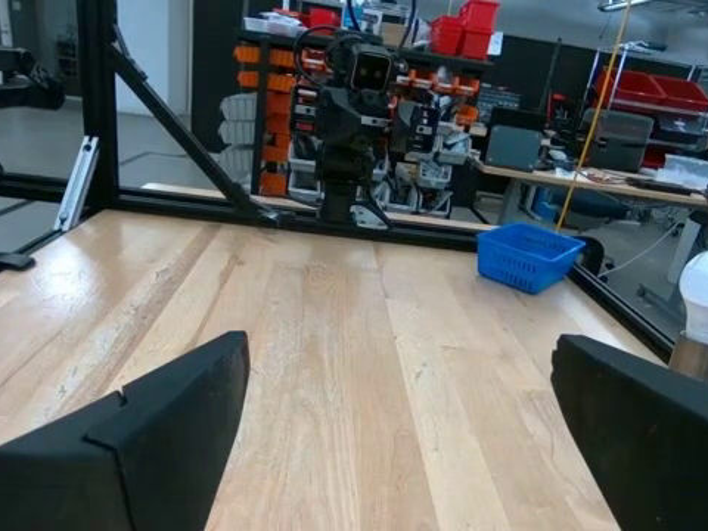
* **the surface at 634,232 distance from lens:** 352.7 centimetres
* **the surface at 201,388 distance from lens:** 8.0 centimetres
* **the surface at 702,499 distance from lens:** 6.6 centimetres
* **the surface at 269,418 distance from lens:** 35.1 centimetres
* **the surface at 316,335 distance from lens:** 47.1 centimetres
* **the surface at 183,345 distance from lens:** 42.3 centimetres
